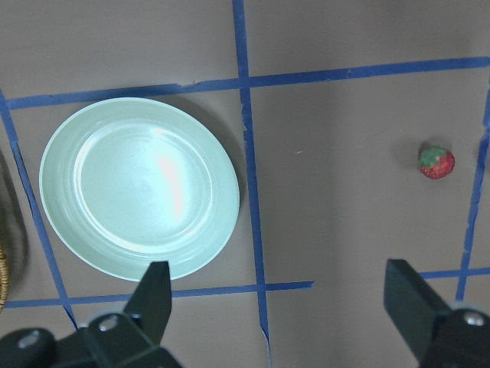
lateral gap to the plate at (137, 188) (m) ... left by 0.135
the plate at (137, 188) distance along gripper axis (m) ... 0.213
